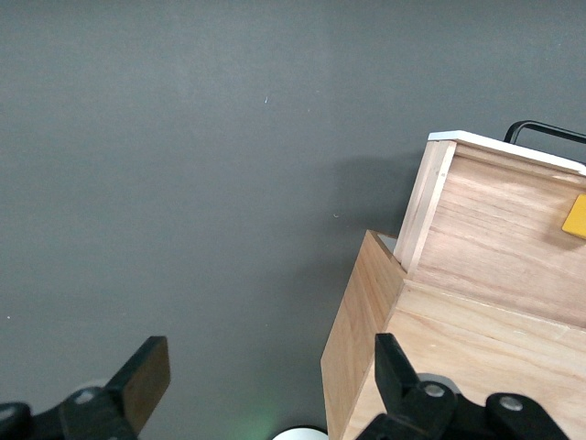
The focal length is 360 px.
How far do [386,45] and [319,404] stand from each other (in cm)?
62.4

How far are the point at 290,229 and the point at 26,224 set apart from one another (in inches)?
17.13

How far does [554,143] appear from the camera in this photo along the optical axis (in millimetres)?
537

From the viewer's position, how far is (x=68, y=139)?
54.2cm

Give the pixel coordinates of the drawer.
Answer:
(494, 238)

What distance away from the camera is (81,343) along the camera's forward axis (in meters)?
0.637

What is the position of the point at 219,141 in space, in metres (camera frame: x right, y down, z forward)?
(-0.117, -0.125, 0.541)

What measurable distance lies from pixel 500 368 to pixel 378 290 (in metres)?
0.157

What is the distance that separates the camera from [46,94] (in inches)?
20.65

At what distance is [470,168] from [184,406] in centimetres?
64.0

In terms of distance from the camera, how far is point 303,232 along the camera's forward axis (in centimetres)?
57.8

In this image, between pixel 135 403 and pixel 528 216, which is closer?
pixel 135 403

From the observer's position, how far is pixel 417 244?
0.396 meters

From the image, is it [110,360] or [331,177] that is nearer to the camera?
[331,177]

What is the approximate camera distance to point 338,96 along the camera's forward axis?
523 millimetres

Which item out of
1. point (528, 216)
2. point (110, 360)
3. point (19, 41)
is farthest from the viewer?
point (110, 360)

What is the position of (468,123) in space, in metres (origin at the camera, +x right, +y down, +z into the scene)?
(0.260, -0.151, 0.531)

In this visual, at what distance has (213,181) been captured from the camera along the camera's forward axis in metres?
0.557
